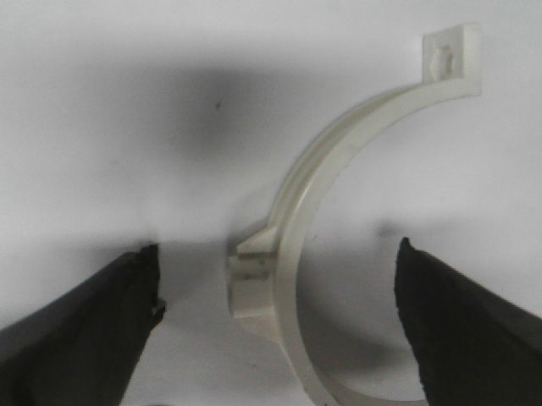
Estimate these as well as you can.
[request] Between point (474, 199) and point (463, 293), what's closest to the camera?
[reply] point (463, 293)
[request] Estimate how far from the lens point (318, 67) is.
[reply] ~126 millimetres
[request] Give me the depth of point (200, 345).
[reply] ~129 millimetres
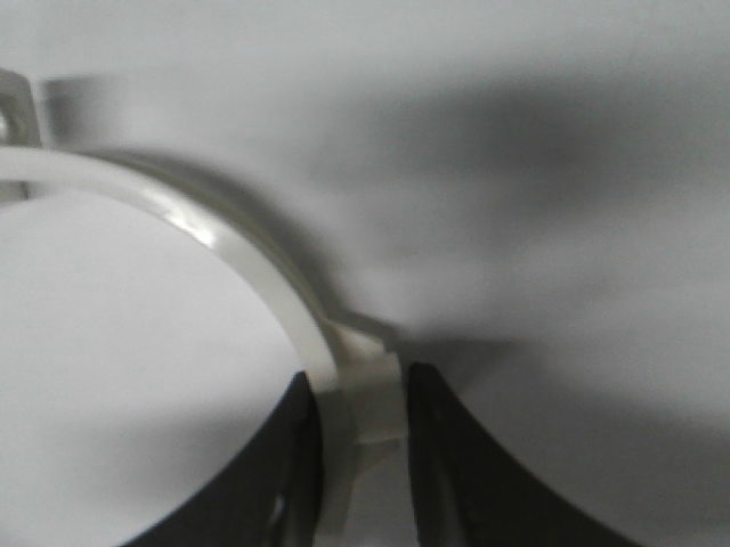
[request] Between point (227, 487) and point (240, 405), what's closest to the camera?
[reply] point (227, 487)
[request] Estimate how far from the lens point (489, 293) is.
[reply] ~120 millimetres
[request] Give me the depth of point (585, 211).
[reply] ~117 millimetres
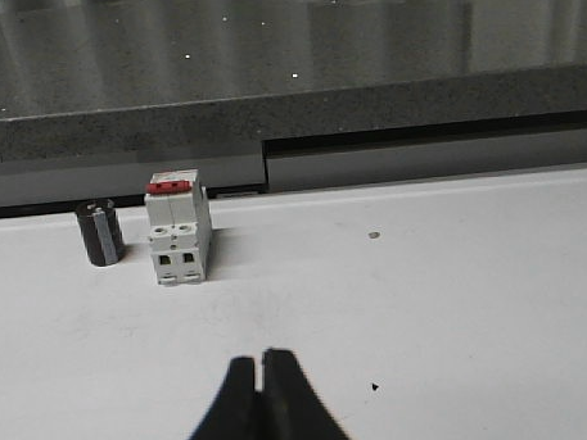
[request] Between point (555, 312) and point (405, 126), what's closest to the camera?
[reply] point (555, 312)
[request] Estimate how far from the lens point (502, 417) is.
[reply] ~329 millimetres
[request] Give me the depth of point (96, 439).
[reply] ~336 millimetres
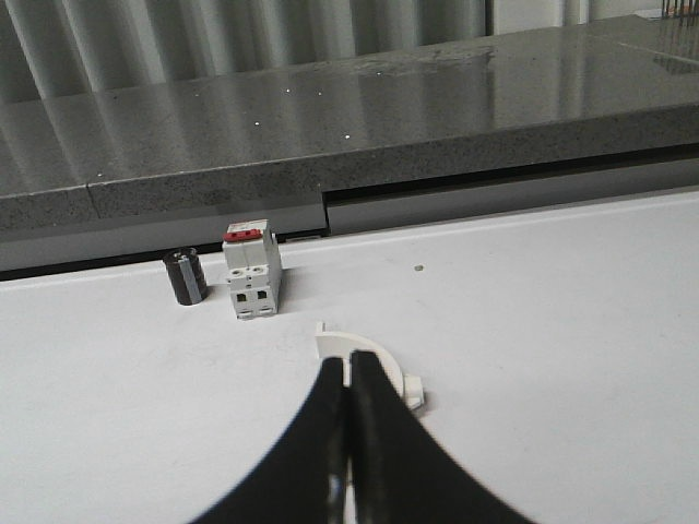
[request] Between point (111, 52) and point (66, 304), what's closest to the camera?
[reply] point (66, 304)
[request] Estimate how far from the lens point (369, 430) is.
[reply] ~84 millimetres
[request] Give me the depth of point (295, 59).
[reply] ~1112 millimetres
